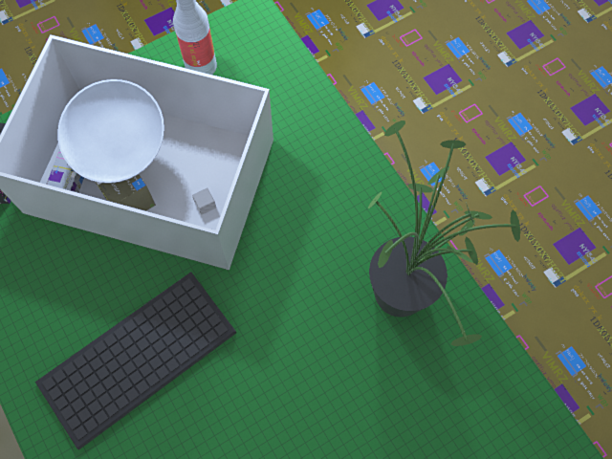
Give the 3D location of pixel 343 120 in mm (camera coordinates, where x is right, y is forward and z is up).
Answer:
(70, 1324, 203)

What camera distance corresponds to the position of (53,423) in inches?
44.29

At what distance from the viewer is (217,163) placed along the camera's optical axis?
128.7cm

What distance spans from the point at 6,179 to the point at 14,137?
0.284 feet

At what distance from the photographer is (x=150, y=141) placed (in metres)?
1.189

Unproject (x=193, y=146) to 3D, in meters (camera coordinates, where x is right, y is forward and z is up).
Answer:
(-0.204, 1.300, 0.150)

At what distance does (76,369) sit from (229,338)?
0.810 feet

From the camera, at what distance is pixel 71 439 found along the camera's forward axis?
43.48 inches

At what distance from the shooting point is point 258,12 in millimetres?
1411

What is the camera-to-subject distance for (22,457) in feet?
5.287

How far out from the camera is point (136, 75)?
121.9 centimetres

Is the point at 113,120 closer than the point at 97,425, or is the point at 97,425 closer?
the point at 97,425

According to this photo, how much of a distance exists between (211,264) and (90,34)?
1259mm

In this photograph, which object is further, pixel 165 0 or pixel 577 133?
pixel 165 0

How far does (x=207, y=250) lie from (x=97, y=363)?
0.252m

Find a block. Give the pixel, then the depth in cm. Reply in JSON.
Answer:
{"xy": [204, 201], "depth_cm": 122.8}

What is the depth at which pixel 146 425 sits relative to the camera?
112.4 centimetres
